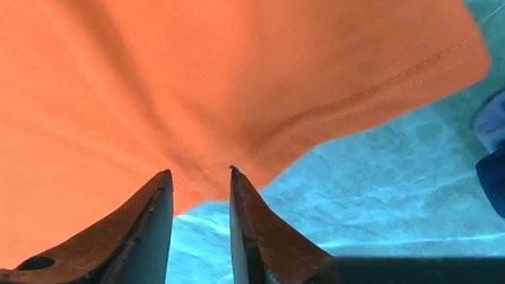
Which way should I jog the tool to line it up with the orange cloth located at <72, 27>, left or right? left
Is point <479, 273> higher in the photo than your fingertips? no
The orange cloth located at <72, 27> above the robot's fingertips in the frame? yes
